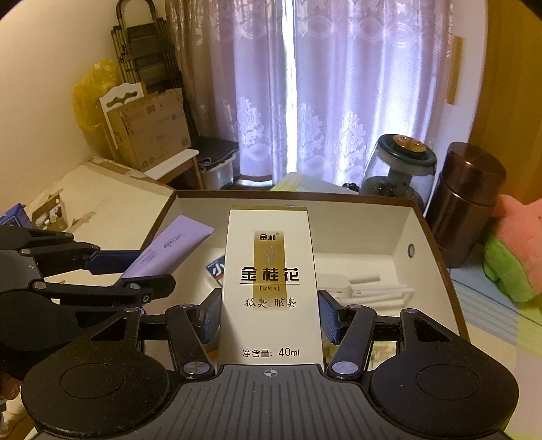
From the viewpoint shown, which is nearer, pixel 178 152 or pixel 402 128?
pixel 402 128

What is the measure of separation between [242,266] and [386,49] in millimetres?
1302

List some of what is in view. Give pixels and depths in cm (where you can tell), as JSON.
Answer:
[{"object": "brown metal canister", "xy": [469, 203], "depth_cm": 28.8}, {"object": "blue-and-white pack", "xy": [215, 269], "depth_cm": 34.1}, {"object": "brown-rimmed box", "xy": [420, 262], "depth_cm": 28.5}, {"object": "lace curtain", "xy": [325, 95]}, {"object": "white-and-gold carton", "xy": [270, 288], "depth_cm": 13.5}, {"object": "dark lid", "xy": [388, 147], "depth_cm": 33.8}]

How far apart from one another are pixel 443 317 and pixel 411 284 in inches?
3.83

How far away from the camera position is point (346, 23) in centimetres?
86.5

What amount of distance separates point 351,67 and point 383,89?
0.649 ft

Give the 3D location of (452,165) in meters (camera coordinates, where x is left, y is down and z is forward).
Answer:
(-0.267, -0.101, 0.292)

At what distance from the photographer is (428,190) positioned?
34.4cm

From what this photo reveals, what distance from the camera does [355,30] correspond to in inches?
34.03

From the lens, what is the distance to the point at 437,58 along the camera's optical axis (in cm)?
76.4

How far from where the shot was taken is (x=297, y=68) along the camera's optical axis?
46.04 inches

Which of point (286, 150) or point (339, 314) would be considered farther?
point (286, 150)

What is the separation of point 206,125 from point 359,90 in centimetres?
121.1

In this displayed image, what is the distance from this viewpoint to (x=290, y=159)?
5.217 ft

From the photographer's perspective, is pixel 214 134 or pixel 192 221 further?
pixel 214 134

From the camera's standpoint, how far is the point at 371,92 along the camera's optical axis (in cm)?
107.3

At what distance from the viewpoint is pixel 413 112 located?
99.6 cm

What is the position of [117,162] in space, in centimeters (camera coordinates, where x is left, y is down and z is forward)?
(97.0, -45.5, 135.2)
